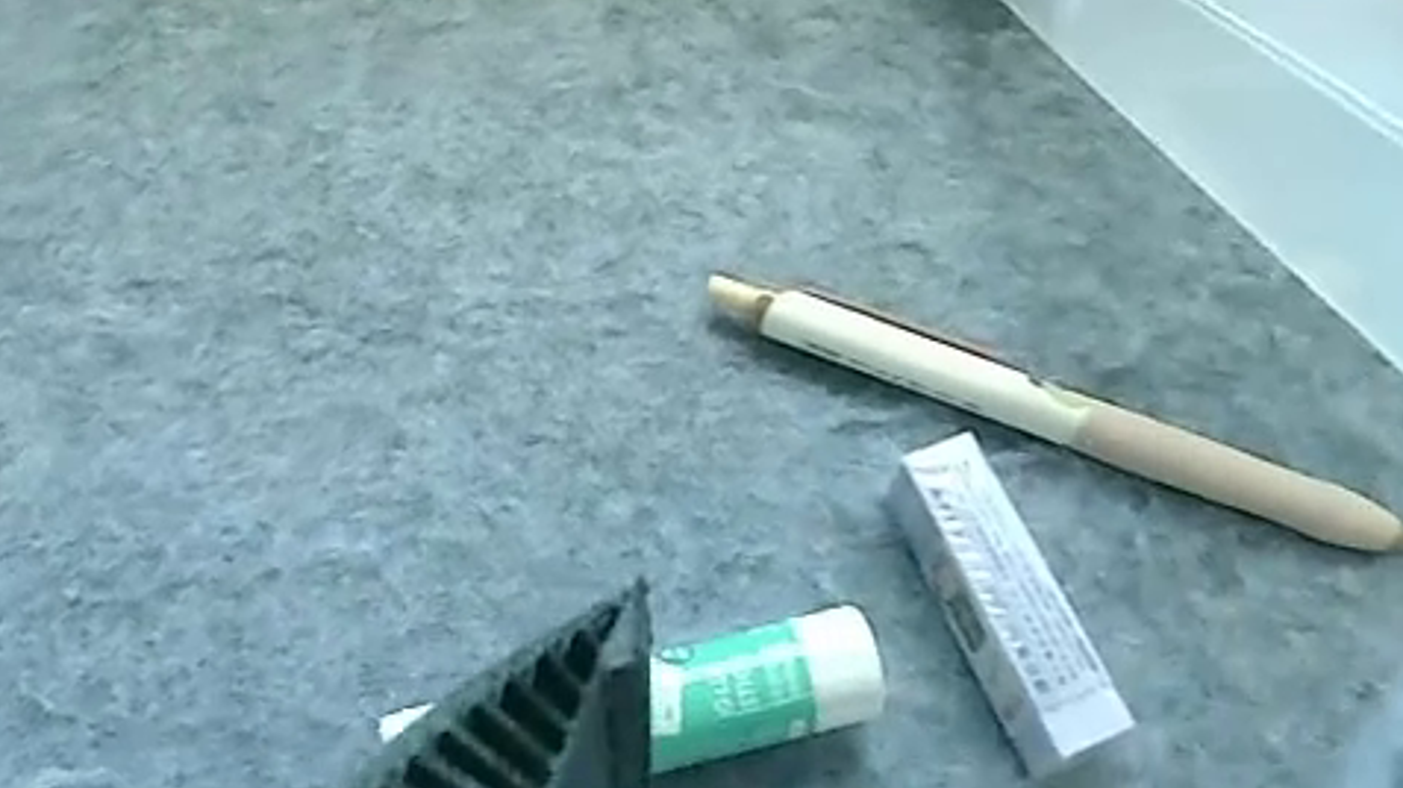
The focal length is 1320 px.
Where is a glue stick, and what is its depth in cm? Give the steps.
Location: (754, 689)
Opposite edges: (746, 631), (773, 746)
Span in pixels = sqrt((773 - 746)^2 + (746 - 631)^2) = 118 px
True span: about 1.9 cm
Distance = focal length * true span / span in pixels = 1320 * 1.9 / 118 = 21.3 cm
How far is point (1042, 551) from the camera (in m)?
0.248
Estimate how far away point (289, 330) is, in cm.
26.3
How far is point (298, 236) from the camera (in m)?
0.274
